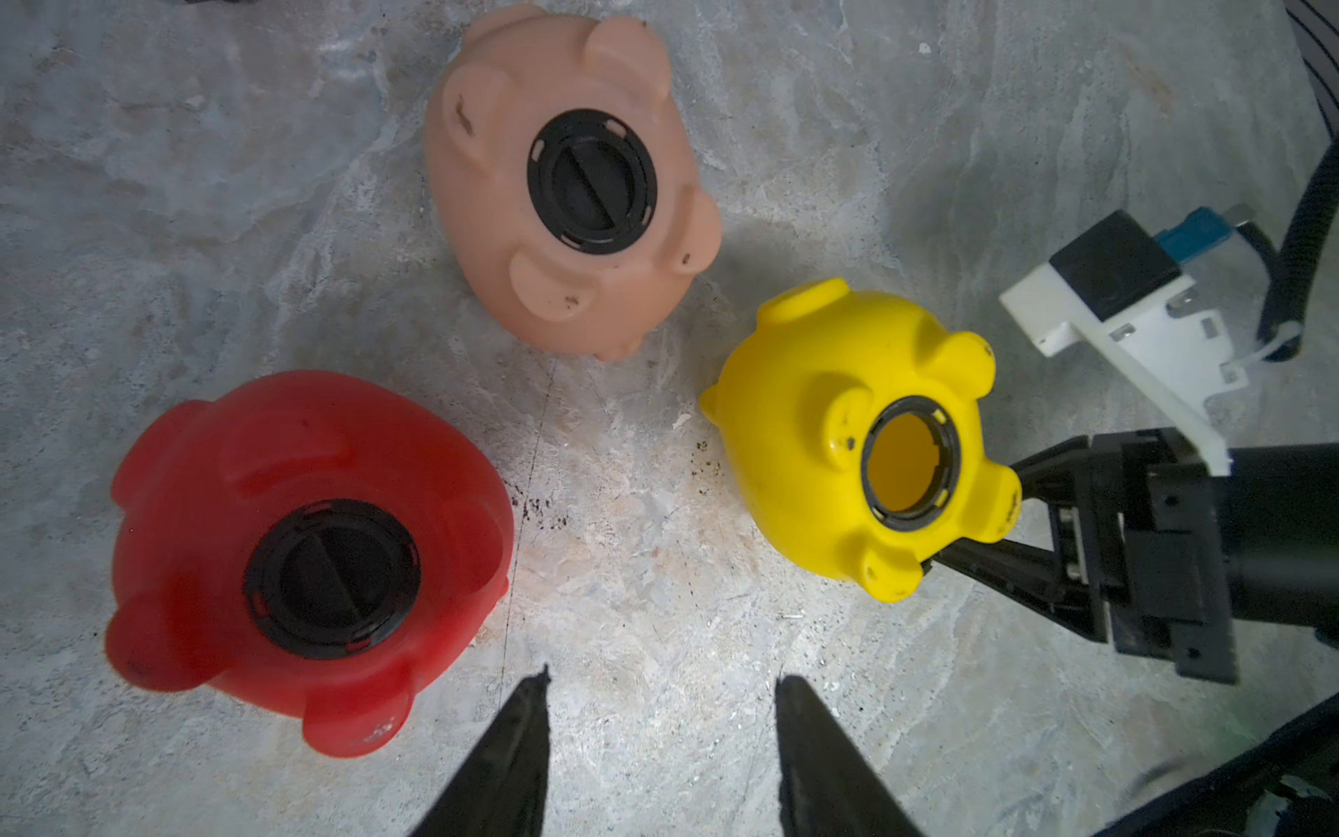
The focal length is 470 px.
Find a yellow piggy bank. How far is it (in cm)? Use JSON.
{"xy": [839, 405], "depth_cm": 15.4}
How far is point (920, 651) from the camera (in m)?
0.263
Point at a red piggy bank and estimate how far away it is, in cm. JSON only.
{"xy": [314, 545], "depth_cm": 13.8}
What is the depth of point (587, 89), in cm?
15.3
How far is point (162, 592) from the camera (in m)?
0.122
